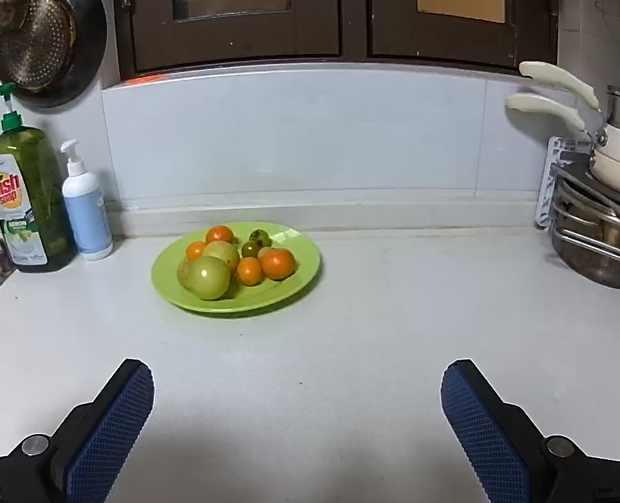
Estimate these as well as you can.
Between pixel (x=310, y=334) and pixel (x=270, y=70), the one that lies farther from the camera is pixel (x=270, y=70).
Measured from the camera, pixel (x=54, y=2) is 0.395 meters away.
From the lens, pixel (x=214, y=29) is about 0.545 meters away.
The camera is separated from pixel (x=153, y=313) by 0.445 meters.
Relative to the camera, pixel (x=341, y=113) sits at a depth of 0.556 meters.
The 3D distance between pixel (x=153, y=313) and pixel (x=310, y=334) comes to 0.190 meters.
